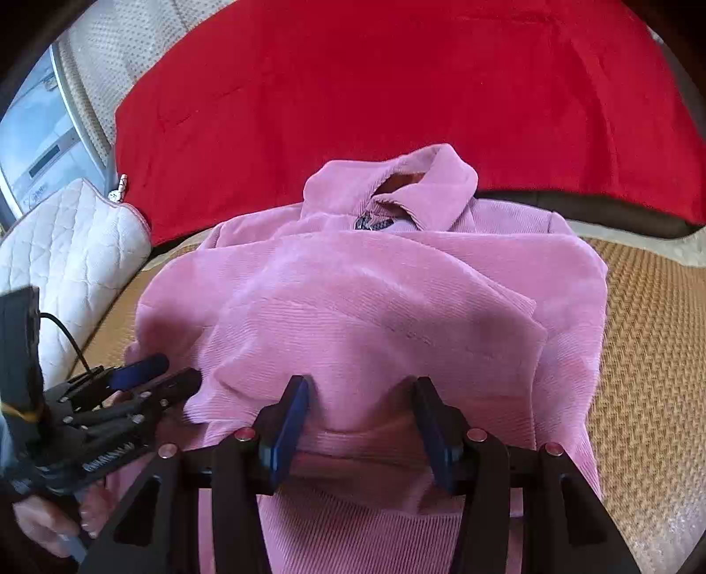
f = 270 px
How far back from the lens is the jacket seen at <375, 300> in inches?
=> 4.9 in.
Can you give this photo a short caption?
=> Gripper over a folded pink corduroy top
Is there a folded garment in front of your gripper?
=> Yes, there is.
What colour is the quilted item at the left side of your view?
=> White
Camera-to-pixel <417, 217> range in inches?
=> 8.0 in.
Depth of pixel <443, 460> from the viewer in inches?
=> 2.8 in.
